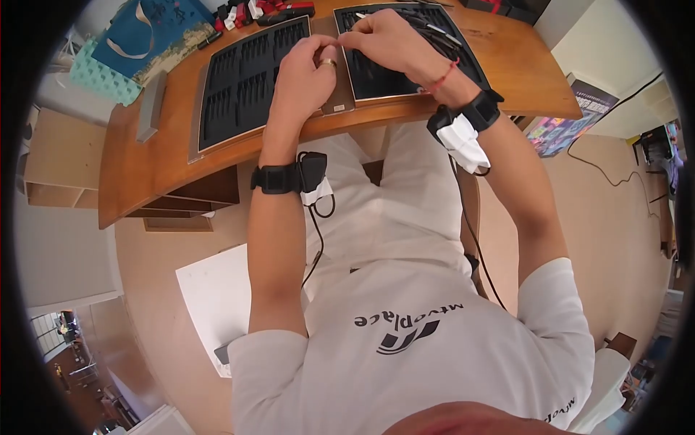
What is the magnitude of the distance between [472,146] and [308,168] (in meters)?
0.20

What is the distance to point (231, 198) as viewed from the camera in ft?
1.73

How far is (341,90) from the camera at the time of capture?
288 mm

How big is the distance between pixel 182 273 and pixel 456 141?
2.559ft

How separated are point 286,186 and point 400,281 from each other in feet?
0.68

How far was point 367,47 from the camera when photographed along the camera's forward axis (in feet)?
0.65

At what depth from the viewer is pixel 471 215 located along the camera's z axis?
51.0 centimetres

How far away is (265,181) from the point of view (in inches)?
9.80

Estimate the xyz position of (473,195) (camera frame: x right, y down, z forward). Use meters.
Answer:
(0.298, -0.053, 0.503)

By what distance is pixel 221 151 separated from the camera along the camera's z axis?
1.019 feet

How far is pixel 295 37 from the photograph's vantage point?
0.30 m

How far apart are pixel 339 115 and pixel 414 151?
26.1 centimetres

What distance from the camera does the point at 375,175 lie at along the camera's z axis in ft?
1.82

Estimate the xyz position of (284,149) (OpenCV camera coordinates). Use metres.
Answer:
(-0.083, -0.079, 0.241)

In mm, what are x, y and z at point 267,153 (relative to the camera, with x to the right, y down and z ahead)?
(-103, -75, 240)

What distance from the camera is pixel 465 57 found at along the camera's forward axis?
273mm
